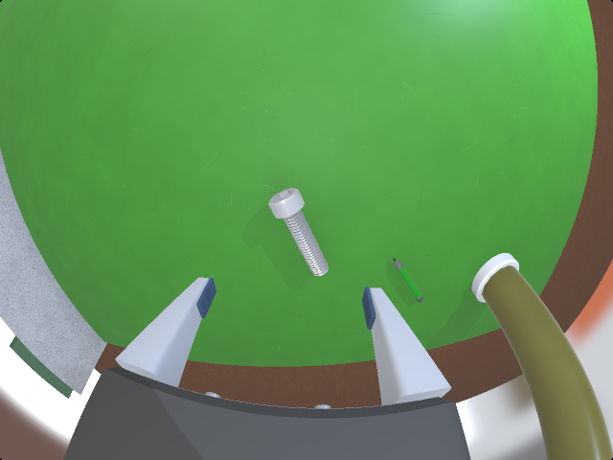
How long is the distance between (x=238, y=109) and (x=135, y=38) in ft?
0.50

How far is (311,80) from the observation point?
0.18 meters

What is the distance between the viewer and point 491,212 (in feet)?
0.79

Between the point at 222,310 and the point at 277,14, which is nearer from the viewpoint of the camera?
the point at 277,14

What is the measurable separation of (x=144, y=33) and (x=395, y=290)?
0.43 meters

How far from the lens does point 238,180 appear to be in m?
0.23

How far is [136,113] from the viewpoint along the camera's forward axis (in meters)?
0.18

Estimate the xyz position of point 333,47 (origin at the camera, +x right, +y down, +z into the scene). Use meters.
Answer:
(0.024, -0.158, 0.162)

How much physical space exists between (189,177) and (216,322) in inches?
9.35

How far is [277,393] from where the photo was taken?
7.024 ft

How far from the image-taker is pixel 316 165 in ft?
0.72

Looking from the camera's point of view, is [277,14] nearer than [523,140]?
Yes

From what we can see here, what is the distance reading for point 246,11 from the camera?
142 mm

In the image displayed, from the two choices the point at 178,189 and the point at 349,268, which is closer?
the point at 178,189

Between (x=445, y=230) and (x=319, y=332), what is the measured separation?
0.24 m

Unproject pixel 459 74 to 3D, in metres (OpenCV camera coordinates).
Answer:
(0.150, -0.153, 0.164)

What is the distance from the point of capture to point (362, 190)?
23.1cm
